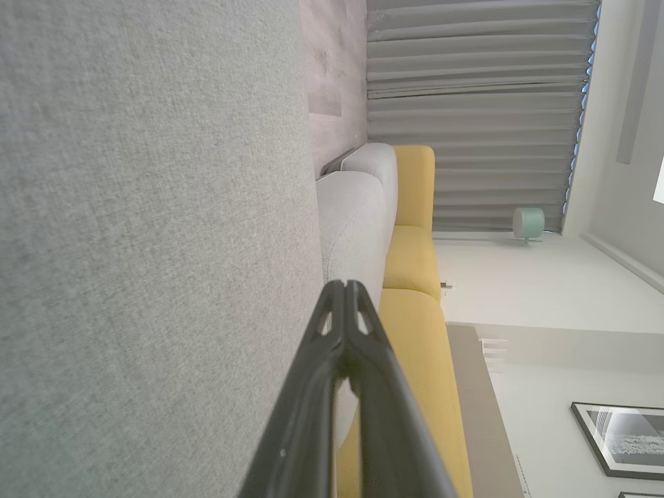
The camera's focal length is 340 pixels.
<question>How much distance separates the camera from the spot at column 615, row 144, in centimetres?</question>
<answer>It's 301.8 cm away.</answer>
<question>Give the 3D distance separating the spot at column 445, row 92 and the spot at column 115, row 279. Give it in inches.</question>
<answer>Around 144.7 in.</answer>
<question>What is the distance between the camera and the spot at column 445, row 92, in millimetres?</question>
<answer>Looks like 3259 mm.</answer>
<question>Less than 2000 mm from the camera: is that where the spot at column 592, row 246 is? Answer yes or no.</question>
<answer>No</answer>
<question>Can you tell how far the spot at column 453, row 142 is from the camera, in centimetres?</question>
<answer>338.8 cm from the camera.</answer>
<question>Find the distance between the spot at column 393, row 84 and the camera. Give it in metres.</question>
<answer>3.326 m.</answer>
